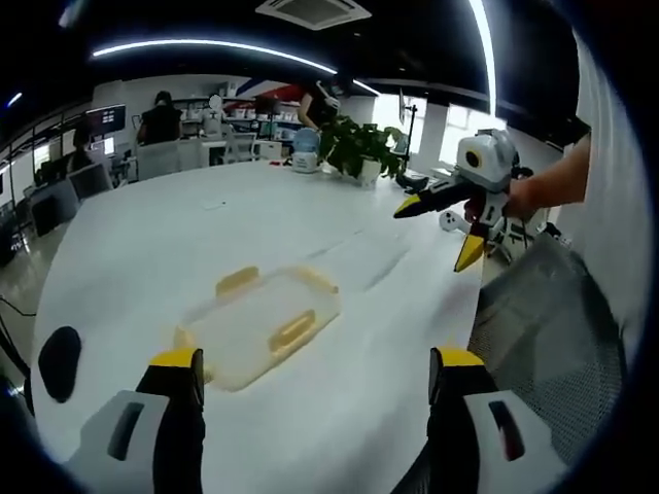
**Report the depth value at point (296, 101).**
452.2 centimetres.

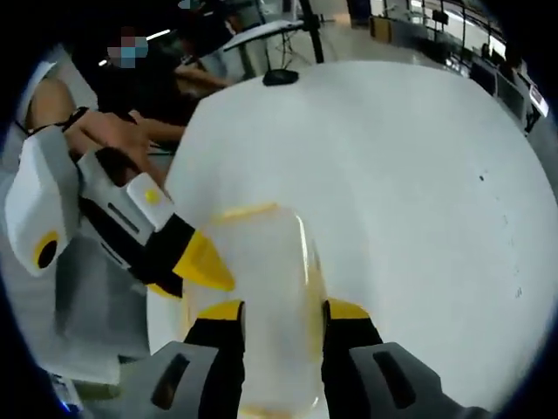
**Report the depth value at point (267, 210).**
23.9 centimetres.

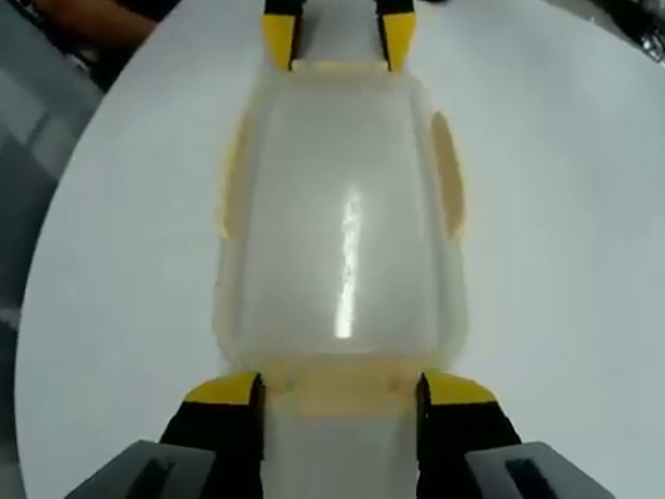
**Report the depth value at point (293, 240).**
14.7 centimetres.

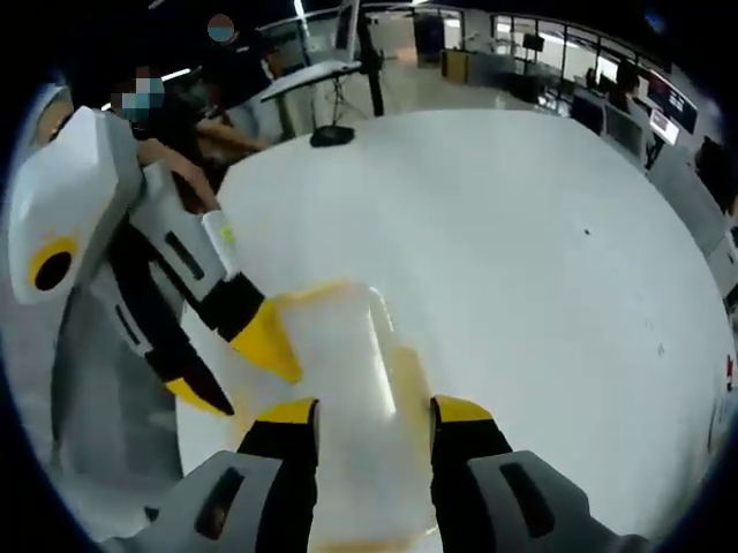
**Report the depth value at point (573, 213).**
26.5 centimetres.

